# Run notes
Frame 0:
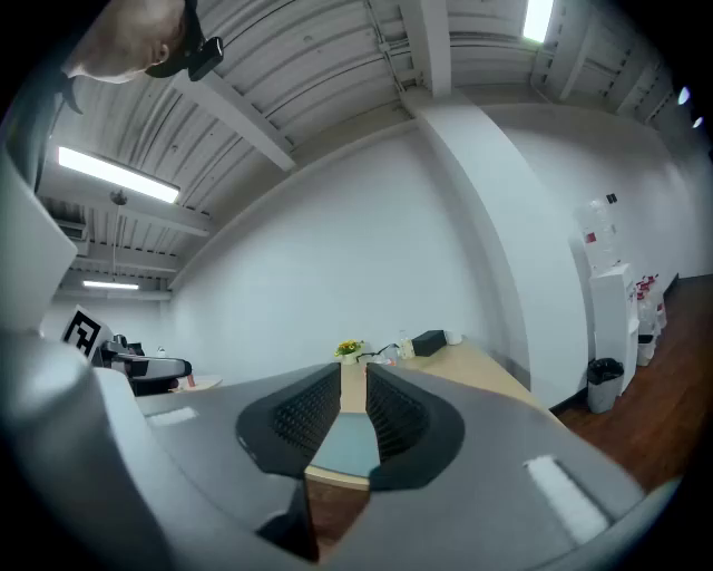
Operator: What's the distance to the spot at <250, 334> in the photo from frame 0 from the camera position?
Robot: 1.7 meters.
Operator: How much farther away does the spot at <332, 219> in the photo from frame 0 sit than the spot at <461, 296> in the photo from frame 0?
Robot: 0.4 meters.
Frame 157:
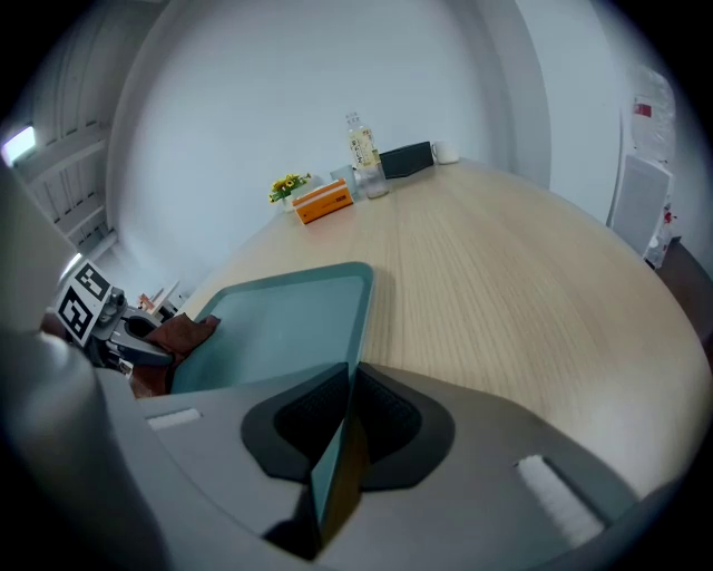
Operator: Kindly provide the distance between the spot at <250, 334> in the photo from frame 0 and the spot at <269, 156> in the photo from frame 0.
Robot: 1.9 meters.
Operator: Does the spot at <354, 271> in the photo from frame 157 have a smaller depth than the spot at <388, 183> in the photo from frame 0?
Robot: Yes.
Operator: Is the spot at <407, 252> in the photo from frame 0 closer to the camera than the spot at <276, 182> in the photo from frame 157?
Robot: No.
